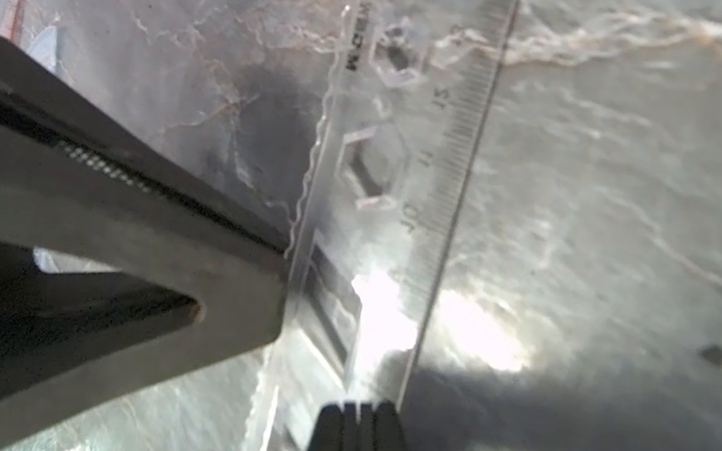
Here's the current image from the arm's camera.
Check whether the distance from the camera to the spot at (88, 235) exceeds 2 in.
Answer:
Yes.
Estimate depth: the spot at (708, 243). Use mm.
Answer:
71 mm.
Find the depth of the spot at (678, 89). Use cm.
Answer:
7.1 cm.
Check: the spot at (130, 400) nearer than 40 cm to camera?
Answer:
Yes.
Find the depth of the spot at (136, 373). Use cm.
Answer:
10.2 cm.
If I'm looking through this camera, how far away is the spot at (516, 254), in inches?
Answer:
3.5 in.
